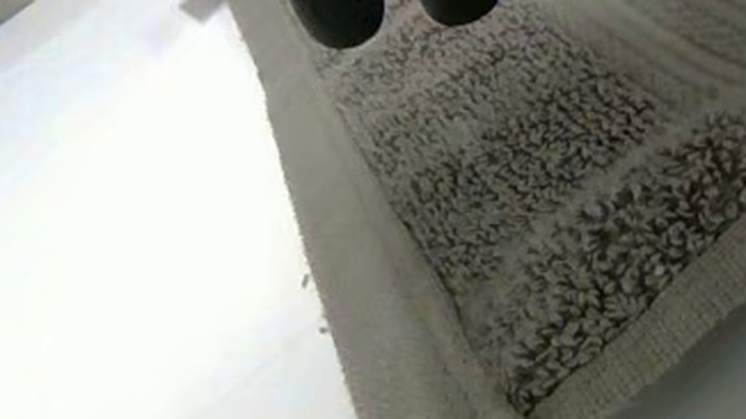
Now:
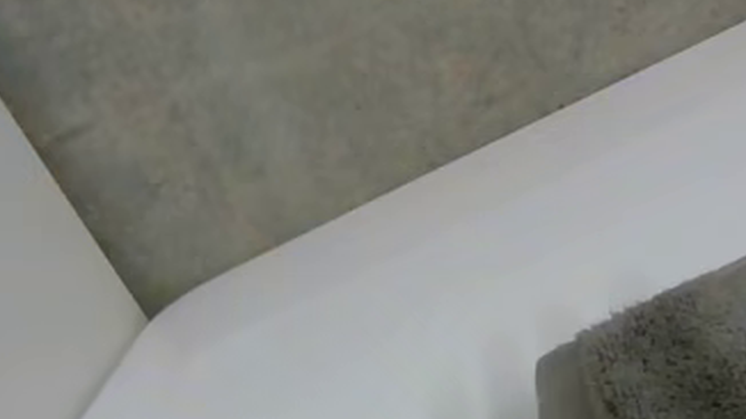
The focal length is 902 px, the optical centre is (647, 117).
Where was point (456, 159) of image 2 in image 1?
out of view
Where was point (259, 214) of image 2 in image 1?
out of view
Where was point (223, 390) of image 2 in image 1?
out of view
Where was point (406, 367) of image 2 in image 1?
[145, 79]
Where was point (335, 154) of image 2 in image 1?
out of view
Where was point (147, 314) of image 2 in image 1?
out of view
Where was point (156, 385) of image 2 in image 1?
out of view
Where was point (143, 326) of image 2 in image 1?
out of view
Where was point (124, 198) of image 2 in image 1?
out of view
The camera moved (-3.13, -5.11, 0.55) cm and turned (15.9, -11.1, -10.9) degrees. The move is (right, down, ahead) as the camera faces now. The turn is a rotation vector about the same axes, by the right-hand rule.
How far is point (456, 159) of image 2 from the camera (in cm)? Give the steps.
Match in image 1: out of view, so can't triangulate
Estimated depth ≈ 68.6 cm
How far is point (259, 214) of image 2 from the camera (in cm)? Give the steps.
Match in image 1: out of view, so can't triangulate
Estimated depth ≈ 66.1 cm
